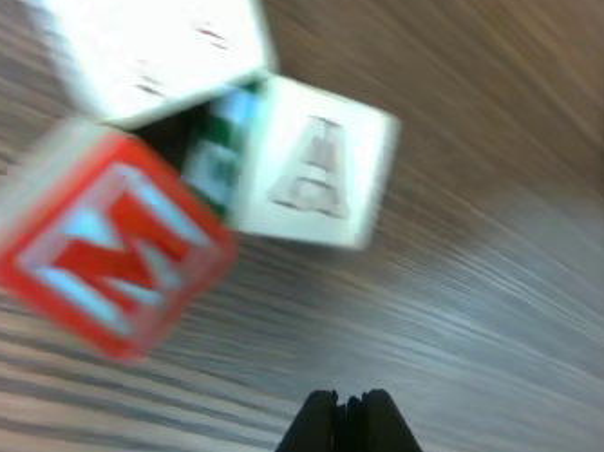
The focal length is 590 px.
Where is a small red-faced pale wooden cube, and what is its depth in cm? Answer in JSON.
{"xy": [98, 241], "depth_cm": 9.3}
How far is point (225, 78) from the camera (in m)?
0.10
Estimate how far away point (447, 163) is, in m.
0.17
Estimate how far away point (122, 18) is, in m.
0.09
